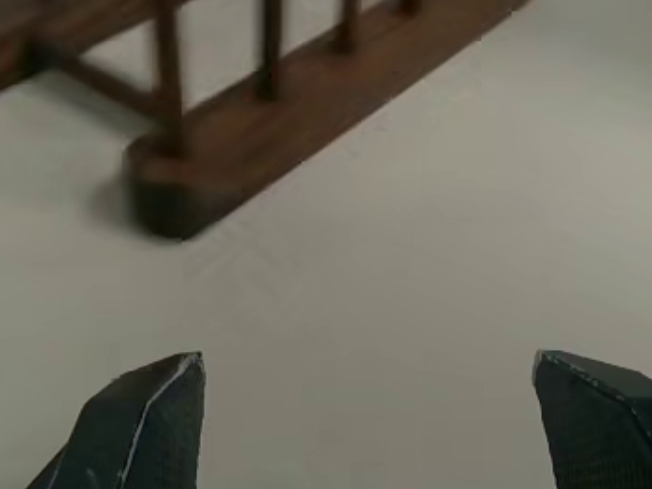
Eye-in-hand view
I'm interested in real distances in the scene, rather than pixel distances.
The distance of point [334, 343] from point [62, 85] is about 14 cm.
The distance of point [338, 225] from point [467, 102] is about 8 cm.
The distance of point [135, 411] from point [158, 278] is about 11 cm.
The z-distance from the camera to point [467, 102] is 25 cm.
Point [225, 328] appears at a camera distance of 17 cm.
Along the camera's viewing axis, point [338, 225] is 20 cm out.
